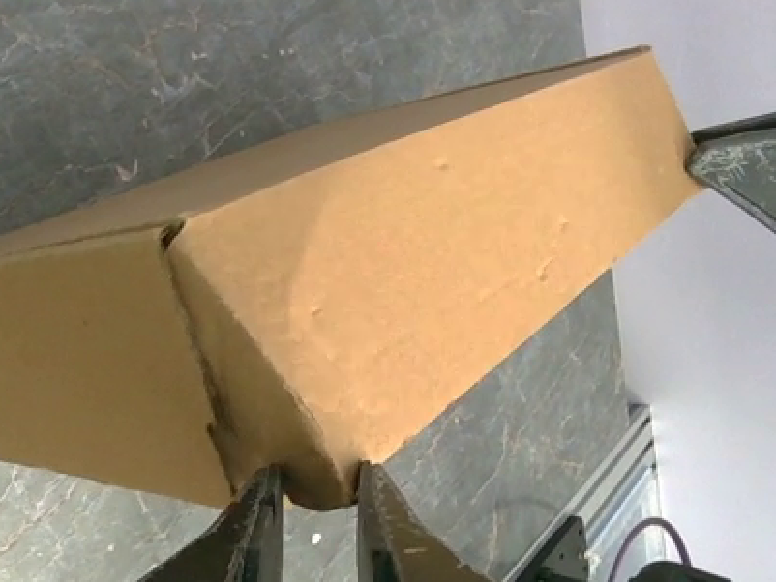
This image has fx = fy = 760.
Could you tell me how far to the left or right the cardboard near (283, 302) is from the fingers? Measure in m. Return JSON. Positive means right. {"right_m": -0.006}
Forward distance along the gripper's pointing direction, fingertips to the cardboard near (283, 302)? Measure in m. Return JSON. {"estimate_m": 0.023}
